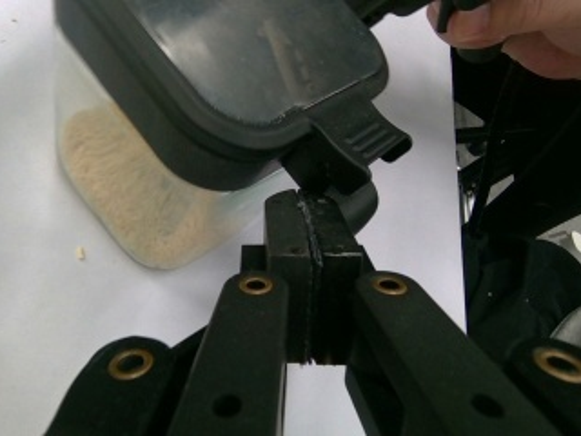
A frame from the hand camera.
[request] depth check: pixel (496, 295) beyond pixel (349, 266)?
[reply] Yes
[request] How far is pixel (467, 88) away from pixel (409, 369)? Roughly is fine.
[reply] 154 cm
[request] What's the spatial distance between pixel (496, 295) and pixel (429, 31)? Roughly is fine.
[reply] 22 cm
[request] Taking pixel (429, 31) as the reference, how far behind it is pixel (471, 140) in depth? Roughly is fine.
[reply] 102 cm
[request] So which is further, pixel (467, 88) or pixel (15, 313)?
[reply] Pixel (467, 88)
[request] What distance separates pixel (409, 369) from the camera? Roughly is fine.
[reply] 5 cm
